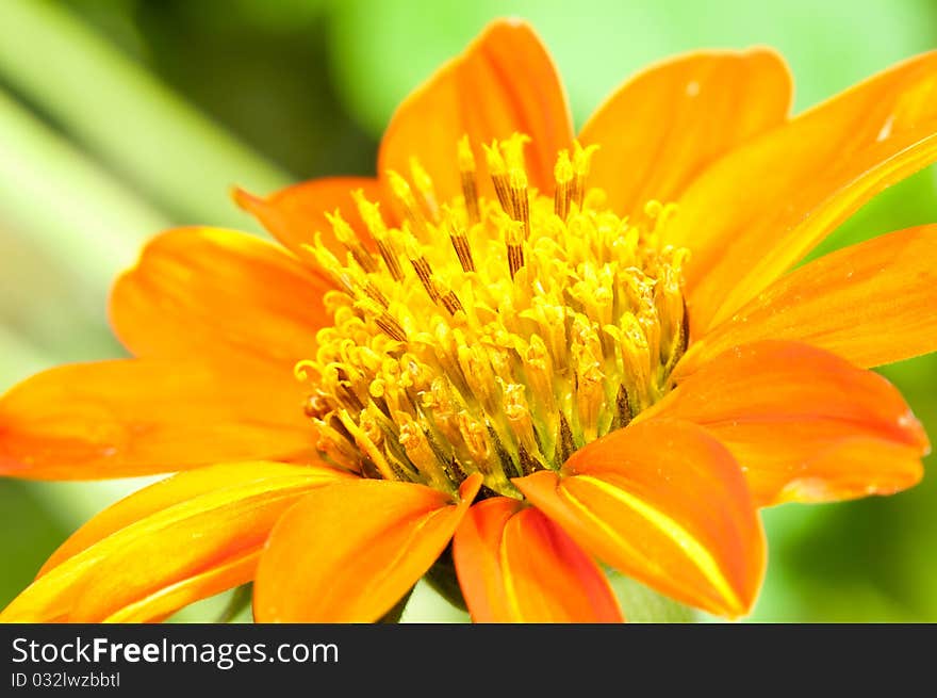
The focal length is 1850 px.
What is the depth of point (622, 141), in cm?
16.7
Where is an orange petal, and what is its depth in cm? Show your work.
Pixel: (803, 422)
Edge pixels: (679, 386), (920, 456)
Span in pixels = √((920 - 679)² + (456 - 386)²) = 251 px
Actual span ≈ 1.6 cm
Depth = focal length · actual span / span in pixels = 1850 · 1.6 / 251 = 11.8 cm
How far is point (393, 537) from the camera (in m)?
0.125
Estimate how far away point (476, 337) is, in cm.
14.4
